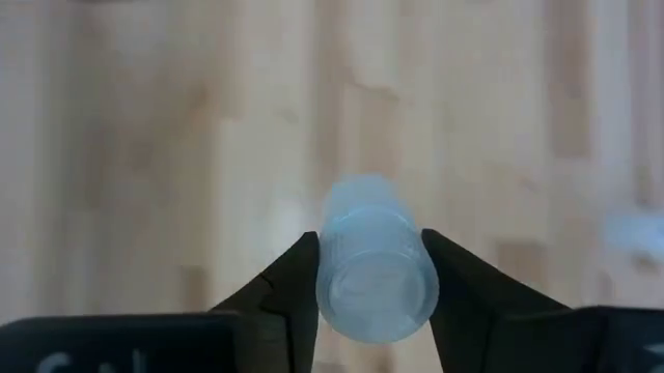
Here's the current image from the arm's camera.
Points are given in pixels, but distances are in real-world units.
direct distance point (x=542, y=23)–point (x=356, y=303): 331 millimeters
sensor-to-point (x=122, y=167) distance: 340 millimeters
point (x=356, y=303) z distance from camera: 84 millimeters
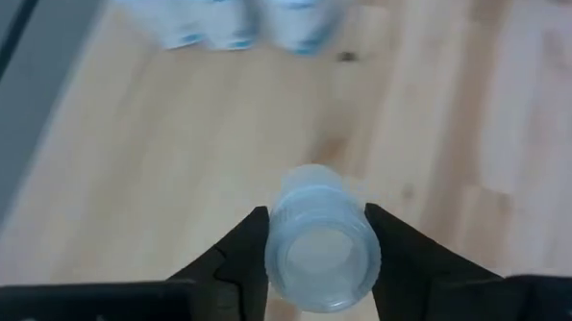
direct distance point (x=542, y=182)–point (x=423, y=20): 223 millimeters
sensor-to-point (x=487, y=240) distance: 317 millimeters
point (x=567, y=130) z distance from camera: 331 millimeters
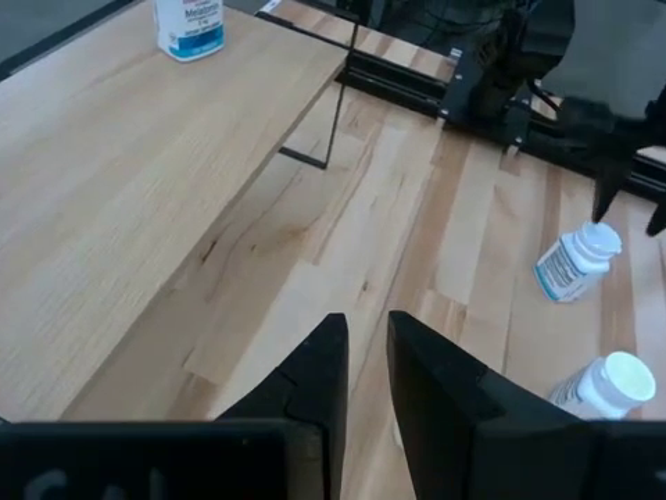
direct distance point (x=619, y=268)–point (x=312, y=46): 428 millimeters
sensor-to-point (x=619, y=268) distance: 530 millimeters
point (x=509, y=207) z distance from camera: 562 millimeters
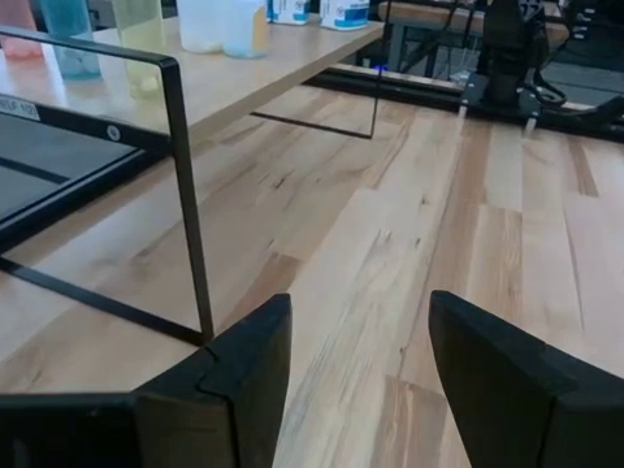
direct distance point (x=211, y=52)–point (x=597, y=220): 421 millimeters
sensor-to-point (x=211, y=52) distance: 329 millimeters
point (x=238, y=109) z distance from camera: 245 millimeters
